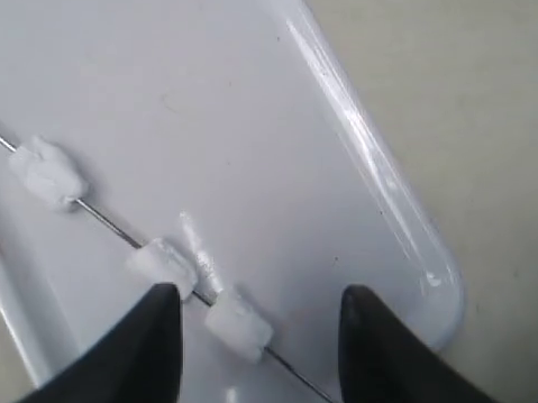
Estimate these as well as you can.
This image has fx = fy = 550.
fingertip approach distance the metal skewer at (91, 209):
9.3cm
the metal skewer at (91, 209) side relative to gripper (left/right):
left
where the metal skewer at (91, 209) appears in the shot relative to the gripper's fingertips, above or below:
above
